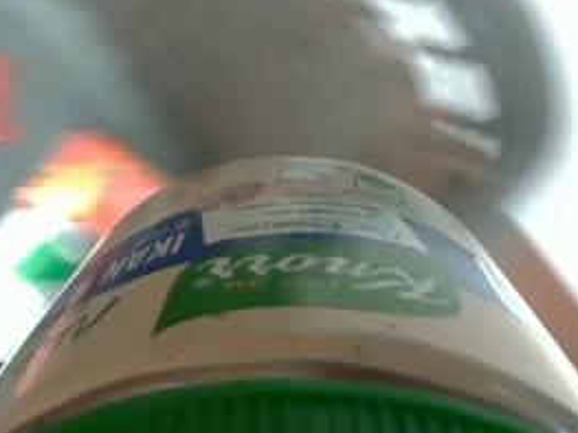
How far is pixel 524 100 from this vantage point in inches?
11.39

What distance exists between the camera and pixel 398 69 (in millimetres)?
324

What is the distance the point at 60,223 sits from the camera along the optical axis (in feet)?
1.273

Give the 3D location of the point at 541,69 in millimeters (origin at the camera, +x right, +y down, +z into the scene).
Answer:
(101, -59, 281)

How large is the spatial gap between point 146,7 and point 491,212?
237 mm

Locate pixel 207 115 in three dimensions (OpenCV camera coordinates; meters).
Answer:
(-0.048, -0.060, 0.422)

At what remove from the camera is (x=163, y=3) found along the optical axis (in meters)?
0.398

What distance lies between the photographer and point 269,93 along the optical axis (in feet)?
1.256

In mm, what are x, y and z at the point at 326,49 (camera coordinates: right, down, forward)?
(18, -82, 345)

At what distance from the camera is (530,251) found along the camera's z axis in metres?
0.663

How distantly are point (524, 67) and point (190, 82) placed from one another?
8.07 inches

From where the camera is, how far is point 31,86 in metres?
0.423

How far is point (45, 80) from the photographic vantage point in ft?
1.406

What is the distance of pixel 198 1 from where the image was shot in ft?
1.253

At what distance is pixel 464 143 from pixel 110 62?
0.240m
